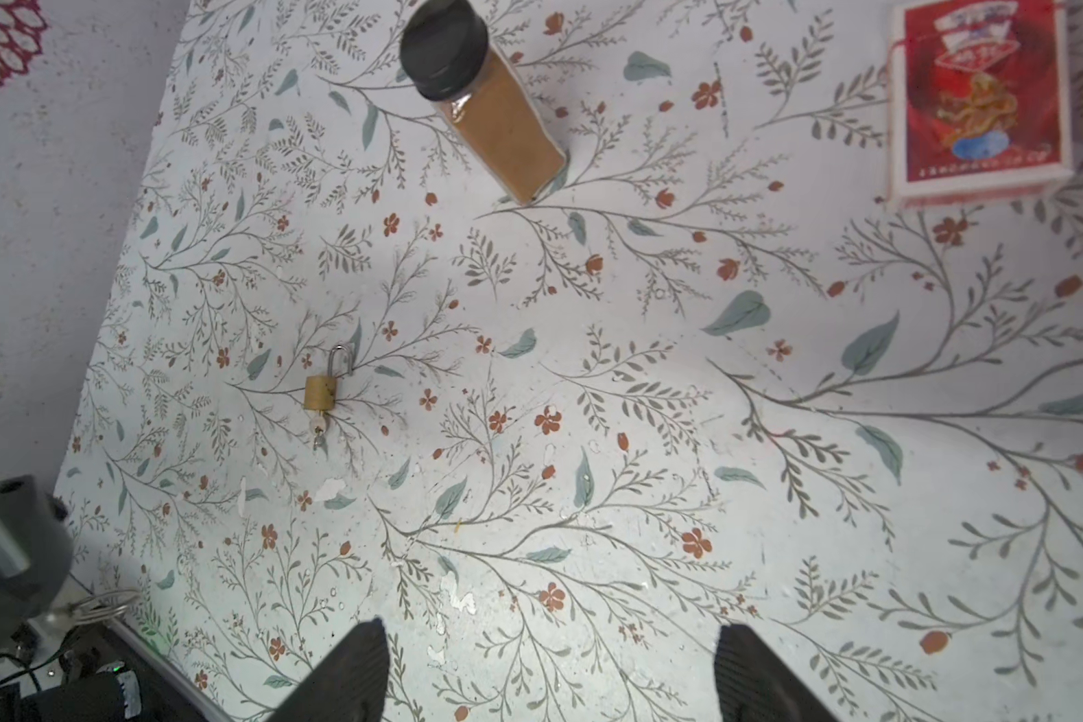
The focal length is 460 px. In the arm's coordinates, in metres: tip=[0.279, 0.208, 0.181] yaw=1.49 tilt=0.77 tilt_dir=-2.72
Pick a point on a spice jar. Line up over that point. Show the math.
Spice jar: pixel (455, 66)
Spot straight below the gripper: (682, 547)
Error right in the image ≈ -0.072 m
Error up in the image ≈ 0.209 m
Image right, in the arm's axes = (cos(yaw), sin(yaw)) = (cos(1.49), sin(1.49)) = (0.081, 0.997)
Image up, in the arm's axes = (-sin(yaw), cos(yaw)) = (-0.997, 0.081)
Move = error right × image right + error up × image up = -0.072 × (0.081, 0.997) + 0.209 × (-0.997, 0.081) = (-0.214, -0.055) m
New position = tip + move = (0.279, 0.208) + (-0.214, -0.055) = (0.065, 0.153) m
Distance to move = √((-0.214)² + (-0.055)²) = 0.221 m
Lined up to begin with (within 0.02 m)? 0.221 ≥ 0.02, so no
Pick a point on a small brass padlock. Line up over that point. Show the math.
Small brass padlock: pixel (322, 386)
Spot straight below the gripper: (682, 547)
Error right in the image ≈ -0.259 m
Error up in the image ≈ 0.099 m
Image right, in the arm's axes = (cos(yaw), sin(yaw)) = (cos(1.49), sin(1.49)) = (0.081, 0.997)
Image up, in the arm's axes = (-sin(yaw), cos(yaw)) = (-0.997, 0.081)
Move = error right × image right + error up × image up = -0.259 × (0.081, 0.997) + 0.099 × (-0.997, 0.081) = (-0.120, -0.250) m
New position = tip + move = (0.279, 0.208) + (-0.120, -0.250) = (0.159, -0.042) m
Distance to move = √((-0.120)² + (-0.250)²) = 0.277 m
Lined up to begin with (within 0.02 m)? 0.277 ≥ 0.02, so no
